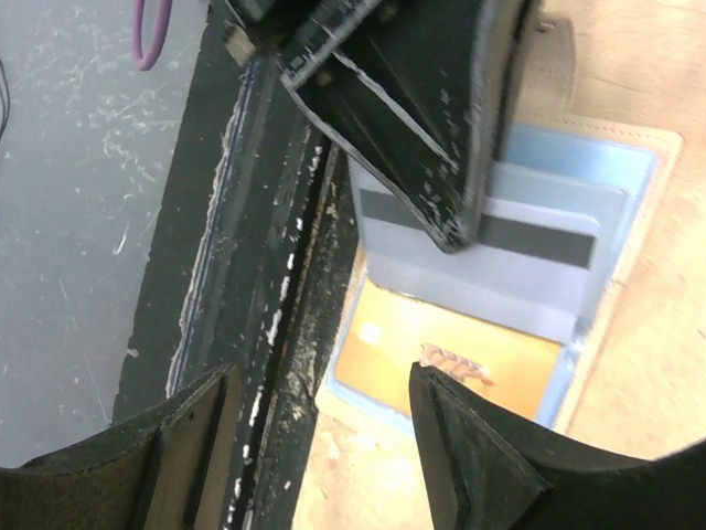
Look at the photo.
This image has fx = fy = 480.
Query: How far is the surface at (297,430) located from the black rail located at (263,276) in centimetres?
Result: 8.4
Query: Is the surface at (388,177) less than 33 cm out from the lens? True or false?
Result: true
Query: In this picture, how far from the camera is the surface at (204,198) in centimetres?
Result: 28.7
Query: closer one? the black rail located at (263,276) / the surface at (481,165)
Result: surface at (481,165)
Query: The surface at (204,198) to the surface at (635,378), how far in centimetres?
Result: 23.6
